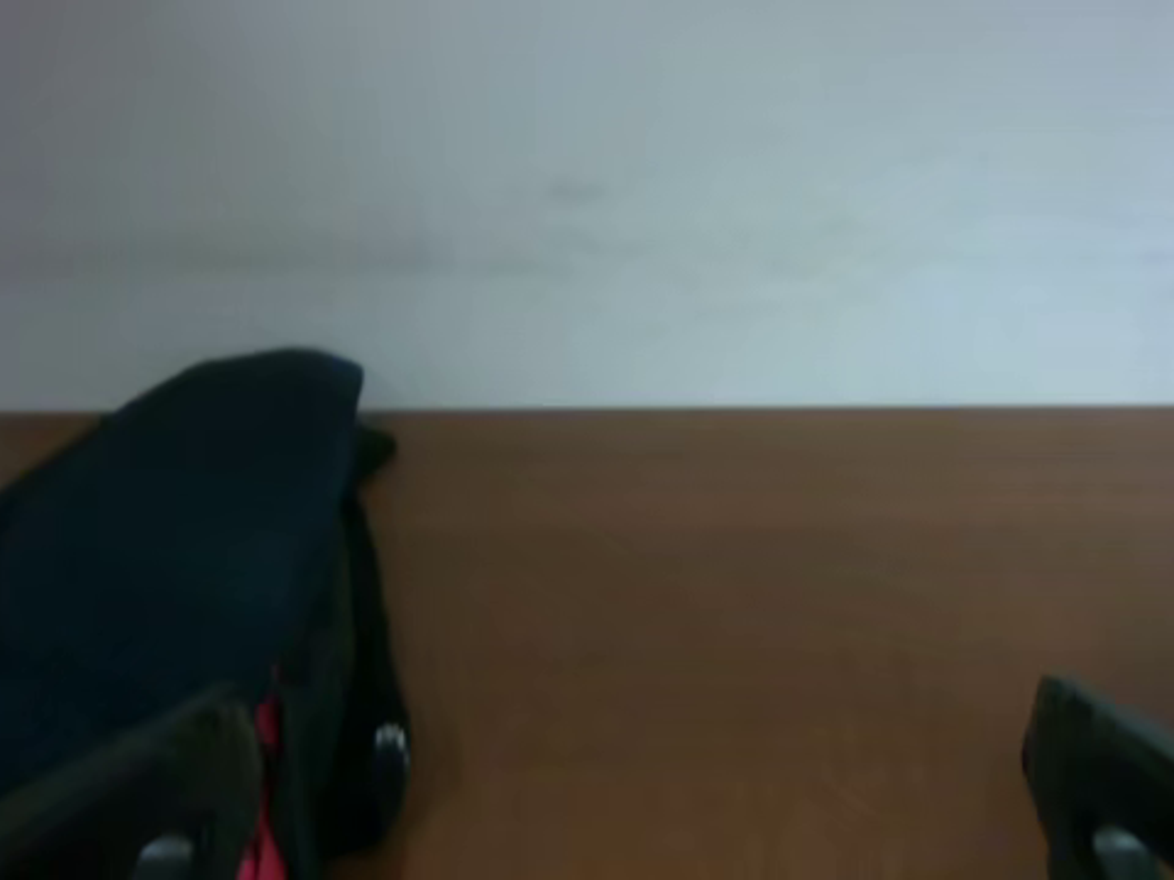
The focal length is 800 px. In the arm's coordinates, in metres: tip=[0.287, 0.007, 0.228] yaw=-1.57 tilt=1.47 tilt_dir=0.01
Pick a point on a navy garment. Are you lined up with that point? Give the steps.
Navy garment: at (116, 590)
Where the gripper would land if lowered vertically: below the picture
Offset right in the picture ~ -0.262 m
Offset up in the picture ~ 0.225 m
Picture right, in the arm's axes = (cos(yaw), sin(yaw)) = (cos(-1.57), sin(-1.57)) = (0.001, -1.000)
Picture up, in the arm's axes = (-sin(yaw), cos(yaw)) = (1.000, 0.001)
Move = offset right * picture right + offset up * picture up = -0.262 * (0.001, -1.000) + 0.225 * (1.000, 0.001) = (0.225, 0.262) m
Goal = tip + move = (0.287, 0.007) + (0.225, 0.262) = (0.512, 0.269) m
Distance to move = sqrt(0.225**2 + 0.262**2) = 0.345 m
Lined up (within 0.02 m)? 0.345 >= 0.02, so no
